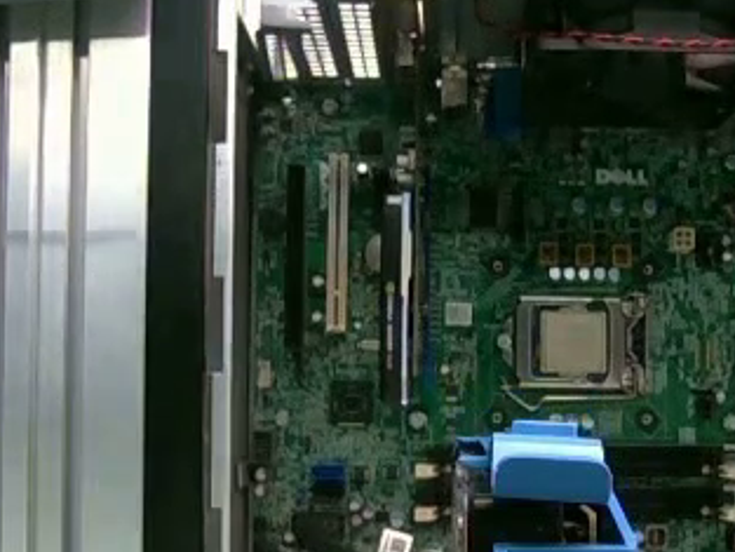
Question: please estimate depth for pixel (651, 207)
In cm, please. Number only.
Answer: 45.1

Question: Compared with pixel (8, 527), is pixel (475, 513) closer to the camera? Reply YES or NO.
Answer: YES.

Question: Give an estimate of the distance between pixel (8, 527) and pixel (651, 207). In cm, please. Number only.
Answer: 35.7

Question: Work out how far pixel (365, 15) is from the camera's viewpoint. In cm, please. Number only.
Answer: 39.2

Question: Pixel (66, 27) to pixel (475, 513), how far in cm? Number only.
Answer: 44.6

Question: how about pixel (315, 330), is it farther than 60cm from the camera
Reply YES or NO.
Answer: NO.

